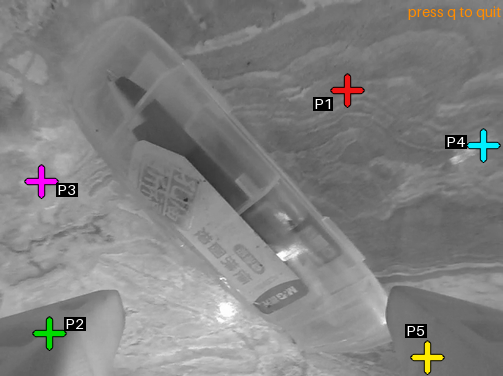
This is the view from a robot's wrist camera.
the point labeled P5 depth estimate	7.5 centimetres
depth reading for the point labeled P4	8.9 centimetres
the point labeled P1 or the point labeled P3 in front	The point labeled P1
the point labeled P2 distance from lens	6.7 centimetres
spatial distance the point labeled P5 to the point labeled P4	6.1 centimetres
